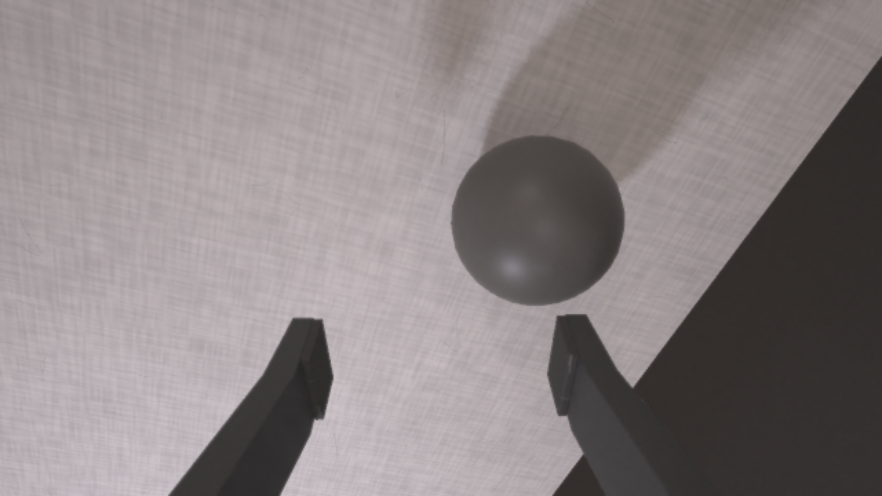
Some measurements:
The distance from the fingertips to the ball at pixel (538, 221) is 4.5 cm.
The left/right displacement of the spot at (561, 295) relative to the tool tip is 3.7 cm right.
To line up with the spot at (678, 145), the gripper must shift right.
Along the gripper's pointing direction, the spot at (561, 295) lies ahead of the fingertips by 1.7 cm.
